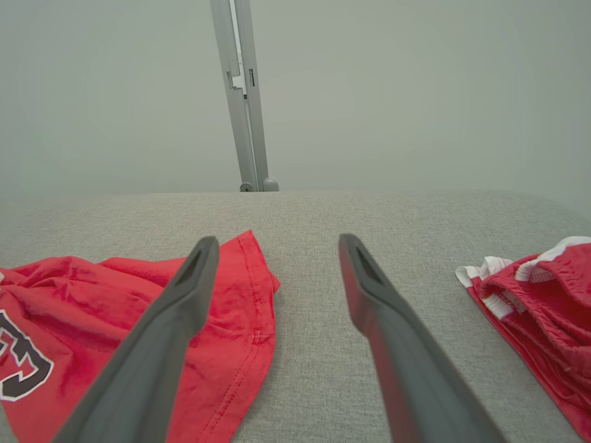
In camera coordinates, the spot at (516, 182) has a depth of 739 millimeters.
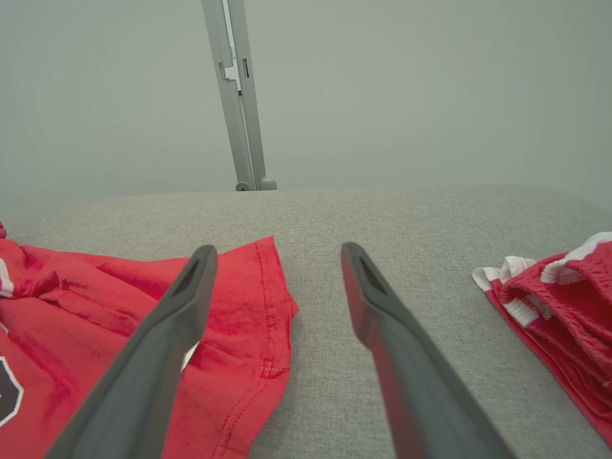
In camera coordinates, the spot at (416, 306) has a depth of 253 millimeters.
